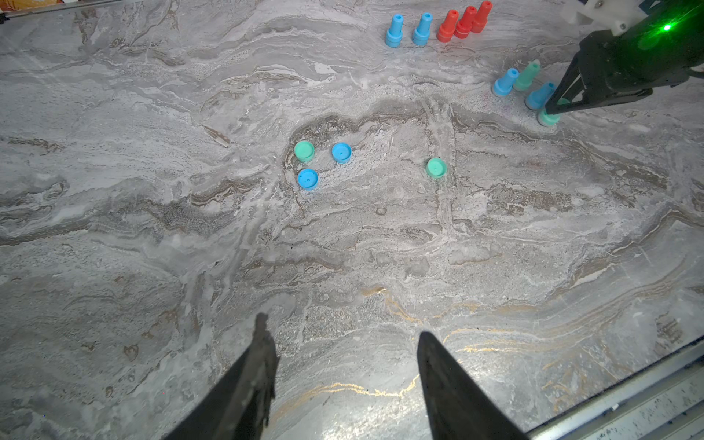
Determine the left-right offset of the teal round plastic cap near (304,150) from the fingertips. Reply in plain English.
0.056 m to the left, roughly.
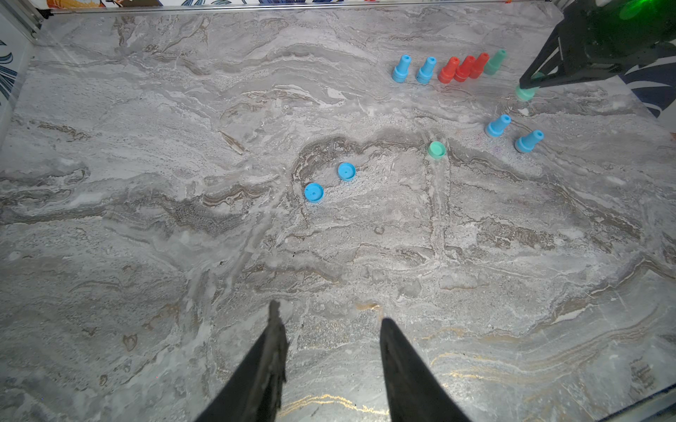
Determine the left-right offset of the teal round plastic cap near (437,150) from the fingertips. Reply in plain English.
0.169 m to the right, roughly.
